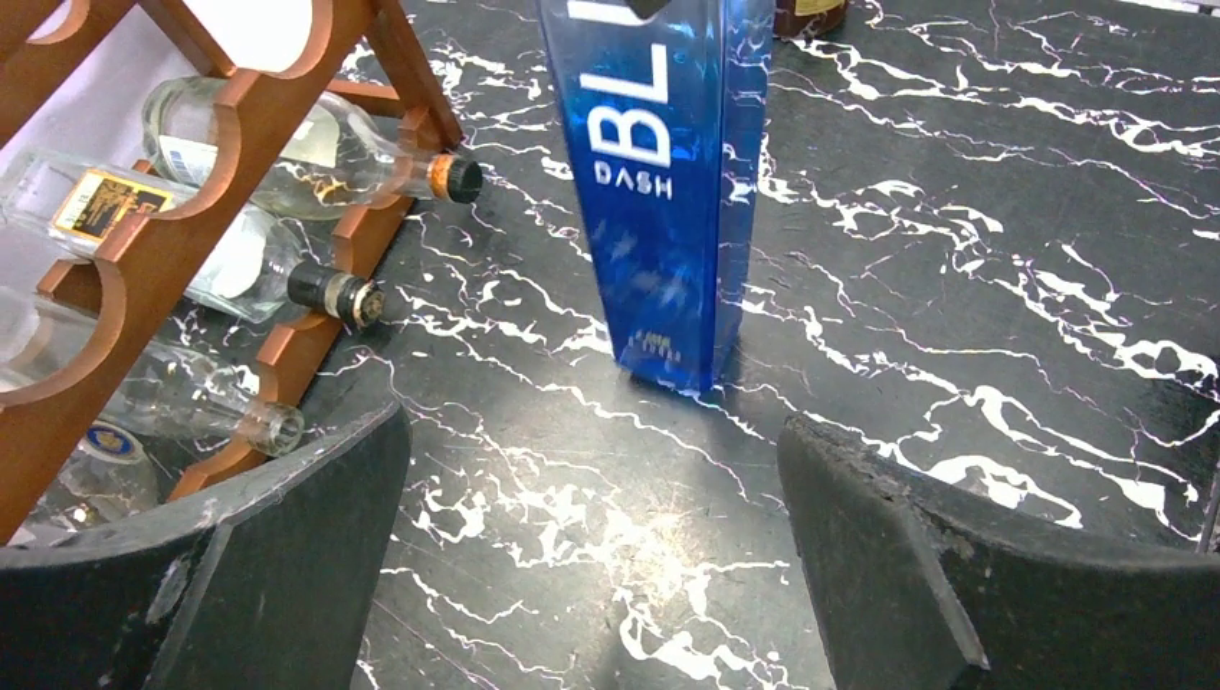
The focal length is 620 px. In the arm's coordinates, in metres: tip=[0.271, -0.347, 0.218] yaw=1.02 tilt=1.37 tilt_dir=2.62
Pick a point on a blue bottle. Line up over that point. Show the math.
Blue bottle: at (658, 78)
Where the gripper would land: (653, 563)
Error right in the picture: about 0.022 m
Error up in the picture: about 0.117 m
Picture right, in the arm's axes = (cos(yaw), sin(yaw)) = (cos(1.02), sin(1.02)) = (0.523, 0.852)
Picture up, in the arm's axes = (-sin(yaw), cos(yaw)) = (-0.852, 0.523)
Move = error right * picture right + error up * picture up = 0.022 * (0.523, 0.852) + 0.117 * (-0.852, 0.523) = (-0.088, 0.080) m
Target = tip + move = (0.271, -0.347) + (-0.088, 0.080) = (0.183, -0.267) m
Length of the move = sqrt((-0.088)^2 + 0.080^2) = 0.119 m
Already lined up (within 0.02 m)? 0.119 >= 0.02, so no
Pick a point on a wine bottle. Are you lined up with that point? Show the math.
Wine bottle: at (341, 164)
Where the gripper would land: (653, 563)
Error right in the picture: about -0.226 m
Error up in the picture: about 0.295 m
Picture right, in the arm's axes = (cos(yaw), sin(yaw)) = (cos(1.02), sin(1.02)) = (0.523, 0.852)
Picture up, in the arm's axes = (-sin(yaw), cos(yaw)) = (-0.852, 0.523)
Move = error right * picture right + error up * picture up = -0.226 * (0.523, 0.852) + 0.295 * (-0.852, 0.523) = (-0.370, -0.038) m
Target = tip + move = (0.271, -0.347) + (-0.370, -0.038) = (-0.099, -0.385) m
Length of the move = sqrt((-0.370)^2 + (-0.038)^2) = 0.372 m
Lined up (within 0.02 m)? 0.372 >= 0.02, so no
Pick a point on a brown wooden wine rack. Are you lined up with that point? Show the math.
Brown wooden wine rack: at (128, 286)
Where the gripper would land: (653, 563)
Error right in the picture: about -0.225 m
Error up in the picture: about 0.103 m
Picture right, in the arm's axes = (cos(yaw), sin(yaw)) = (cos(1.02), sin(1.02)) = (0.523, 0.852)
Picture up, in the arm's axes = (-sin(yaw), cos(yaw)) = (-0.852, 0.523)
Move = error right * picture right + error up * picture up = -0.225 * (0.523, 0.852) + 0.103 * (-0.852, 0.523) = (-0.205, -0.138) m
Target = tip + move = (0.271, -0.347) + (-0.205, -0.138) = (0.066, -0.485) m
Length of the move = sqrt((-0.205)^2 + (-0.138)^2) = 0.247 m
Lined up (within 0.02 m)? 0.247 >= 0.02, so no
